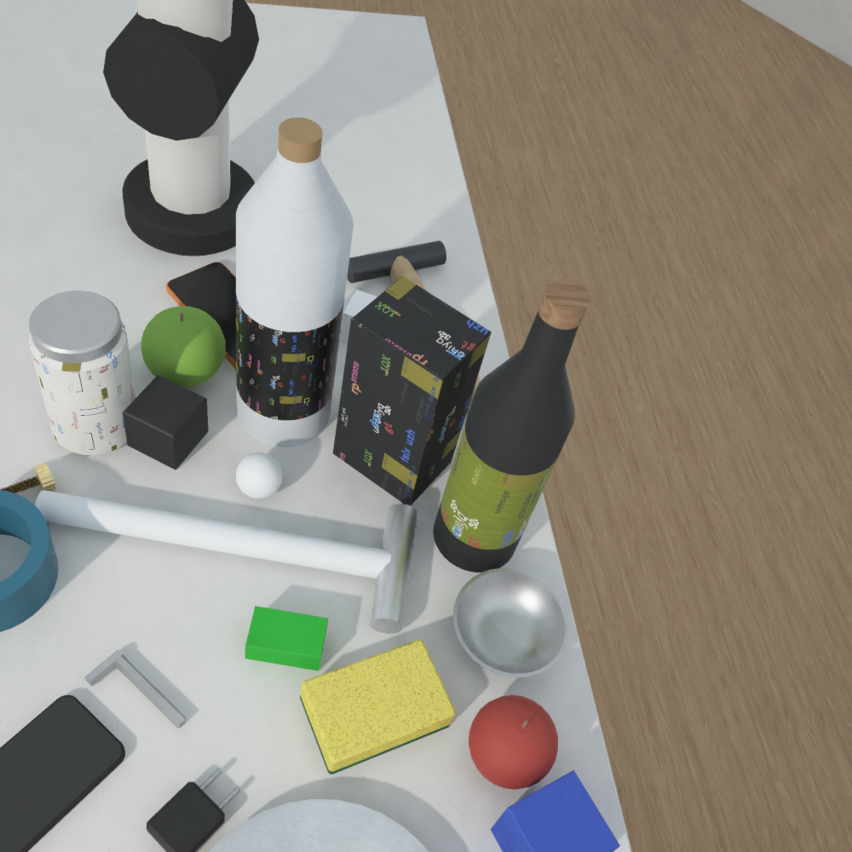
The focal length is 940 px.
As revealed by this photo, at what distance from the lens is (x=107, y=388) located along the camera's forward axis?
76.3 centimetres

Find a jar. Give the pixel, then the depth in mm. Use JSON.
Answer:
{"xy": [83, 370], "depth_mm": 733}

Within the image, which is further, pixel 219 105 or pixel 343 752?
pixel 219 105

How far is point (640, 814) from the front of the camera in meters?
1.60

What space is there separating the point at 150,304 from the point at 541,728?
563mm

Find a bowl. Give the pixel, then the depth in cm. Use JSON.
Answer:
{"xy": [510, 623], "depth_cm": 78.6}

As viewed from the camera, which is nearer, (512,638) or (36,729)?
(36,729)

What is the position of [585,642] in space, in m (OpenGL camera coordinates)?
(0.303, -0.411, -1.780)

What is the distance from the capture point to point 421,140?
3.877 ft

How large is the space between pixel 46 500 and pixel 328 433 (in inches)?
9.95

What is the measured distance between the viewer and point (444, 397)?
2.410ft

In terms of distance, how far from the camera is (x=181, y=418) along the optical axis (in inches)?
31.59

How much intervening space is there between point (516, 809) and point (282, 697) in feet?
0.65

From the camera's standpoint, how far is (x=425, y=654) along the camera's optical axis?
0.73m

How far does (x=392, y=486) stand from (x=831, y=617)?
55.22 inches

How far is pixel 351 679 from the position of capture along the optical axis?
709 millimetres

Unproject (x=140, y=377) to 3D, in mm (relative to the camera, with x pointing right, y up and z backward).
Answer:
(-270, 45, -886)

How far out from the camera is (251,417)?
2.766ft

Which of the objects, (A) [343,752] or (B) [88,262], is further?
(B) [88,262]
